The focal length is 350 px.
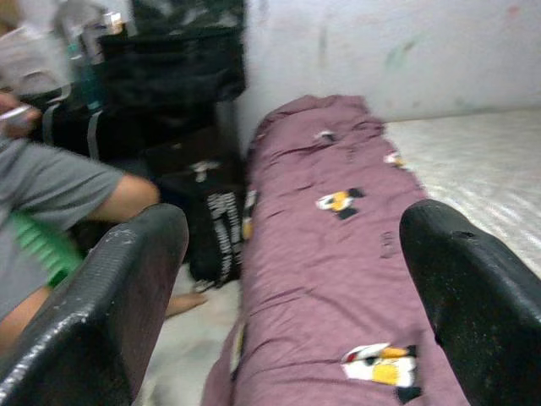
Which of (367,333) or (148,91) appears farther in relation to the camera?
(148,91)

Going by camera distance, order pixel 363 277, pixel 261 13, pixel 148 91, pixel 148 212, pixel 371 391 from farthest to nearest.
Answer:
pixel 261 13
pixel 148 91
pixel 363 277
pixel 371 391
pixel 148 212

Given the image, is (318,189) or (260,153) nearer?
(318,189)

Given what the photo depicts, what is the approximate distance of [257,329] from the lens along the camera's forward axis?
1.934ft

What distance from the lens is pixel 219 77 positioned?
1.040 metres

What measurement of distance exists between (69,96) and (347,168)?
0.949 meters

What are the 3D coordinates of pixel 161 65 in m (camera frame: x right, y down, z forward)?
(-0.328, -0.404, 1.011)

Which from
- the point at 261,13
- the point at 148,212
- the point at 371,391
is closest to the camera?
the point at 148,212

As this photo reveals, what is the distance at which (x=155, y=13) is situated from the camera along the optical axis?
127.2 cm

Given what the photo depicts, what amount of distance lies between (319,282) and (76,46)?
112.9 centimetres

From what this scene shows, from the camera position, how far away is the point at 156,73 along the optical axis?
1020mm

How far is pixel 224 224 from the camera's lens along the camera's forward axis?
1231mm

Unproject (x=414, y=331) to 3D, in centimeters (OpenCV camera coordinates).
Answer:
(20.3, 18.3, 48.7)

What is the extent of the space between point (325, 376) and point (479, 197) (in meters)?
0.651

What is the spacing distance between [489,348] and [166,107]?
1128mm

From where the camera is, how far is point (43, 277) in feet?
2.060

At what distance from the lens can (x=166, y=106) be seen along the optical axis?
1.072 m

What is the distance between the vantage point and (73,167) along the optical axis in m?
0.832

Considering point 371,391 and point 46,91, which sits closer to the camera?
point 371,391

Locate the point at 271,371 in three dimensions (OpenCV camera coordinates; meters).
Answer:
(-0.001, 0.245, 0.495)

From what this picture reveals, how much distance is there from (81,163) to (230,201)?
0.508m

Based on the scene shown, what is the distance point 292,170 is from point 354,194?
23.4cm

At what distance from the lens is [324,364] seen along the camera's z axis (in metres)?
0.484
